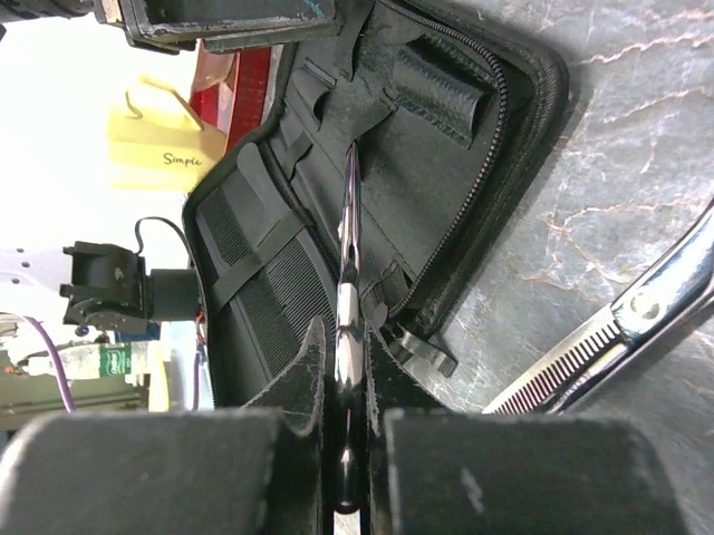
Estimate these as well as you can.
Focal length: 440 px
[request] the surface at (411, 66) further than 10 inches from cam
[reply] No
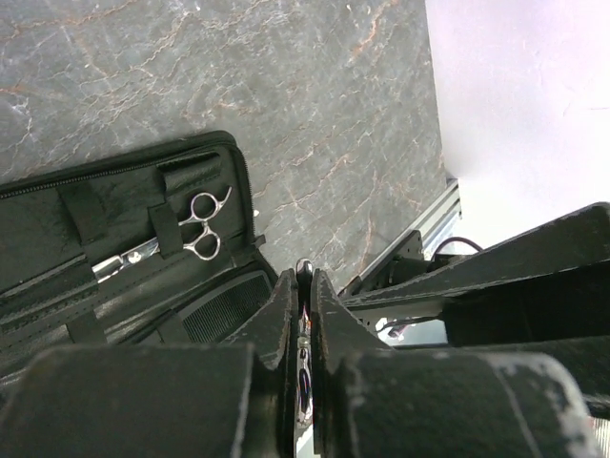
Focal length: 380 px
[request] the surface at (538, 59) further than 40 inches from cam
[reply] No
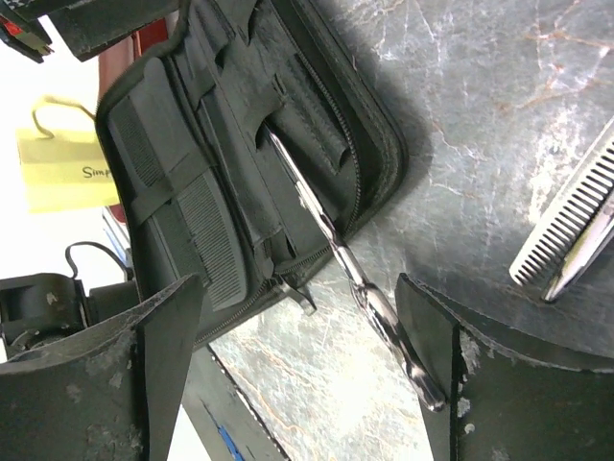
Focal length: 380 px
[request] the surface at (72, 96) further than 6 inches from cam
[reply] Yes
